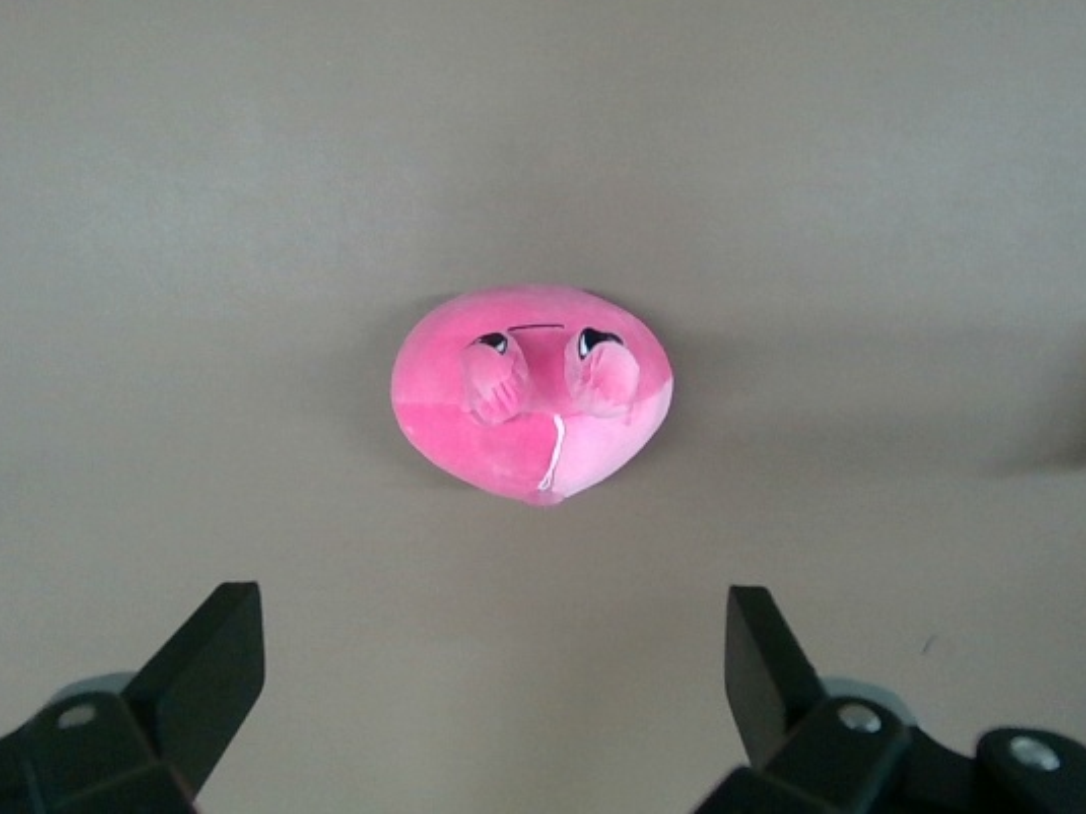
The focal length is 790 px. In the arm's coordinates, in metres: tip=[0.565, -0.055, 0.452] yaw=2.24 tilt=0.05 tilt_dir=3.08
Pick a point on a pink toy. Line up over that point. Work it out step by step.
Pink toy: at (530, 388)
Spot straight below the gripper: (511, 424)
Gap right in the image ≈ 0.012 m
Gap up in the image ≈ 0.016 m
Image right, in the arm's axes = (cos(yaw), sin(yaw)) = (cos(2.24), sin(2.24)) = (-0.620, 0.784)
Image up, in the arm's axes = (-sin(yaw), cos(yaw)) = (-0.784, -0.620)
Move = gap right · image right + gap up · image up = 0.012 · (-0.620, 0.784) + 0.016 · (-0.784, -0.620) = (-0.020, -0.001) m
Goal = tip + move = (0.565, -0.055) + (-0.020, -0.001) = (0.545, -0.056) m
Length of the move = √((-0.020)² + (-0.001)²) = 0.02002 m
Lined up before the move (within 0.02 m)? 0.02002 ≥ 0.02, so no
